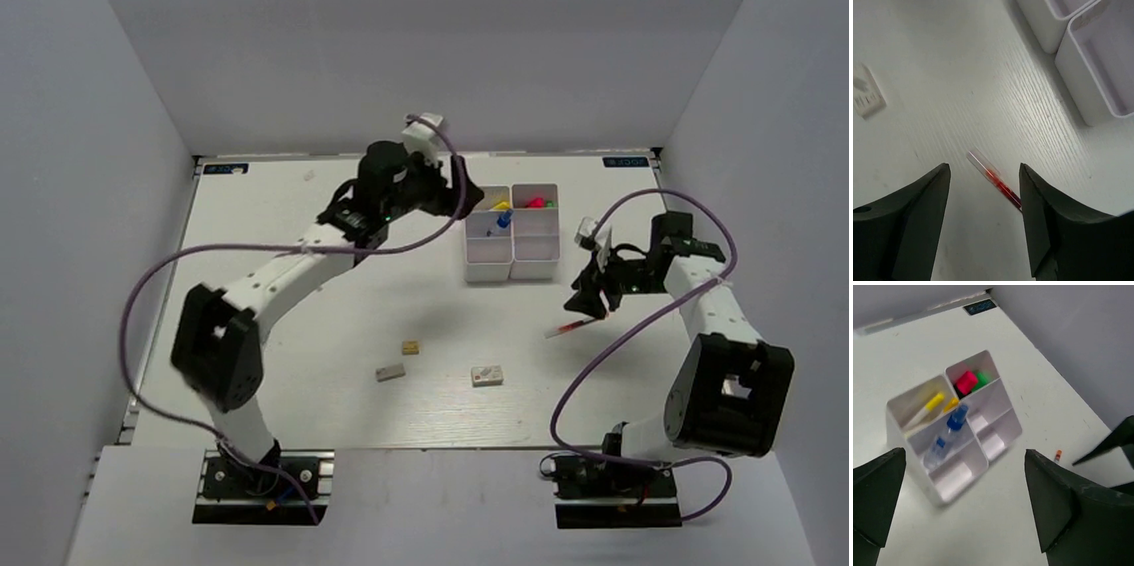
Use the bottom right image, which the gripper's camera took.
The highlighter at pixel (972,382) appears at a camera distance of 38.9 centimeters.
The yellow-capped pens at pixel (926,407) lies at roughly 34.7 centimeters from the camera.
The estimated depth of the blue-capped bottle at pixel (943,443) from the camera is 34.5 centimeters.
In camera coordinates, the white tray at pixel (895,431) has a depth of 28.9 centimeters.
